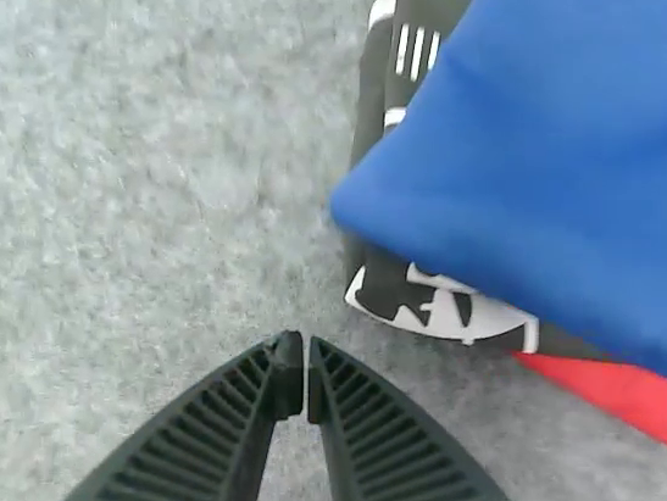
Q1. Find the depth of the spot at pixel 53,249.
A1. Estimated at 21 cm.

Q2. Depth reading at the spot at pixel 385,24?
A2. The camera is 21 cm from the spot at pixel 385,24.

Q3. Work out how far the spot at pixel 182,368 is from the camera's viewpoint.
A3. The camera is 20 cm from the spot at pixel 182,368.

Q4. What's the depth of the spot at pixel 31,362 in this frame?
A4. 20 cm from the camera.

Q5. Say the depth of the spot at pixel 187,199.
A5. The camera is 21 cm from the spot at pixel 187,199.

Q6. What's the camera's distance to the spot at pixel 61,346?
A6. I'd estimate 20 cm.

Q7. What is the depth value of the spot at pixel 32,122?
A7. Maybe 22 cm.

